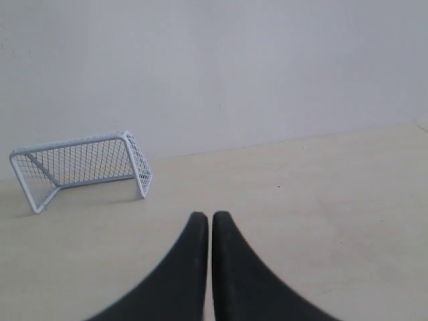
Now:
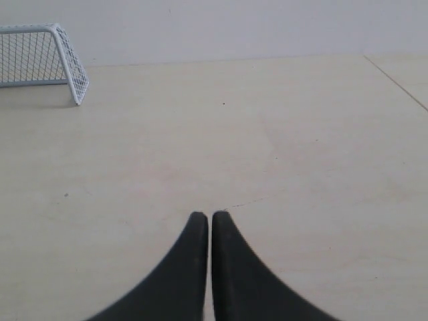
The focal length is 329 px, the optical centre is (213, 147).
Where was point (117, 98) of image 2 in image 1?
[177, 188]
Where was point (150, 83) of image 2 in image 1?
[206, 171]
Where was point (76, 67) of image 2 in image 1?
[142, 164]
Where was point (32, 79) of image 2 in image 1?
[103, 176]
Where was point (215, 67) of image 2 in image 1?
[266, 150]
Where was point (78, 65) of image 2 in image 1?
[143, 162]
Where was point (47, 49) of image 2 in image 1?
[118, 151]
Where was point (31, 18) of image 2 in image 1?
[104, 125]
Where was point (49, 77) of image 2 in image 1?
[118, 174]
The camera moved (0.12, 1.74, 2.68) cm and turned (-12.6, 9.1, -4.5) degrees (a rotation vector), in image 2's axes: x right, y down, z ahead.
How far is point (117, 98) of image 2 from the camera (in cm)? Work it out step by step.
Match in image 1: (177, 188)
Lens distortion: small
Corrected for the turn = (177, 188) rotated by (12.6, -9.1, 4.5) degrees = (122, 110)
Shift in y = 110 − 98 = 12 px
Pixels from centre = 110 − 147 = -37 px
Depth = (focal length × move down − pixels from centre × move ahead) ÷ shift = (329 × 1.74 − (-37) × 2.68) ÷ 12 = (572.46 − (-99.16)) ÷ 12 = 671.62 ÷ 12 = 56.0 cm
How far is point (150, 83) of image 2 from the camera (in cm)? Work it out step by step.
Match in image 1: (206, 171)
Lens distortion: small
Corrected for the turn = (206, 171) rotated by (12.6, -9.1, 4.5) degrees = (154, 95)
Shift in y = 95 − 83 = 12 px
Pixels from centre = 95 − 147 = -52 px
Depth = (focal length × move down − pixels from centre × move ahead) ÷ shift = (329 × 1.74 − (-52) × 2.68) ÷ 12 = (572.46 − (-139.36)) ÷ 12 = 711.82 ÷ 12 = 59.3 cm
